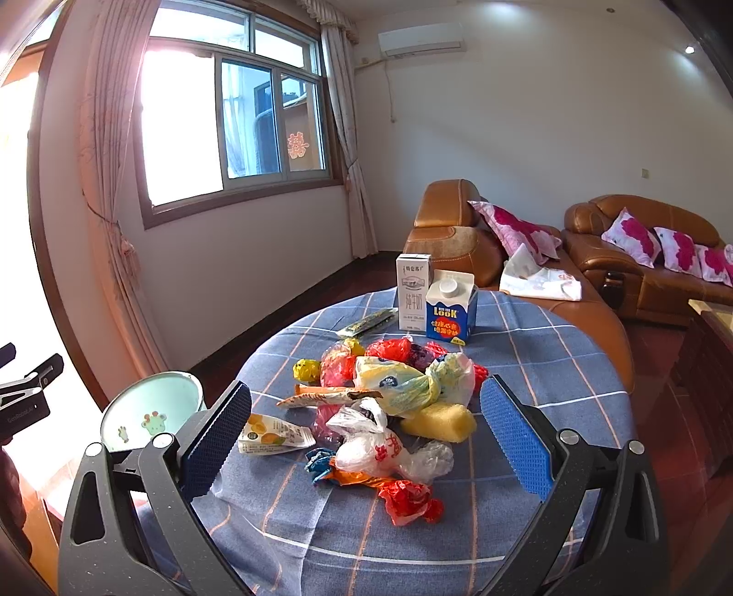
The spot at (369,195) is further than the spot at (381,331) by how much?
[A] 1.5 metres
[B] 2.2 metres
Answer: [B] 2.2 metres
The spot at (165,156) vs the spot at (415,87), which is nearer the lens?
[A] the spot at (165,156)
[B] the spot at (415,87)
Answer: [A] the spot at (165,156)
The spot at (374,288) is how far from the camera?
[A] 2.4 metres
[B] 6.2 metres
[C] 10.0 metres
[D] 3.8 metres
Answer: [A] 2.4 metres
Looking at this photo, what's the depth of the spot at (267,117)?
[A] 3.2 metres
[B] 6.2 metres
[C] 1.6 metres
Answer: [C] 1.6 metres
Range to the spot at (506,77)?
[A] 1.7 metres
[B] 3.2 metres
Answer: [A] 1.7 metres
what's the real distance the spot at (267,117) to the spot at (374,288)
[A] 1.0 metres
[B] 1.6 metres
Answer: [B] 1.6 metres
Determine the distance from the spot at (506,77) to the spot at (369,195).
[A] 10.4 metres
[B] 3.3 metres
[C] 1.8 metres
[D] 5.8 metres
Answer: [C] 1.8 metres
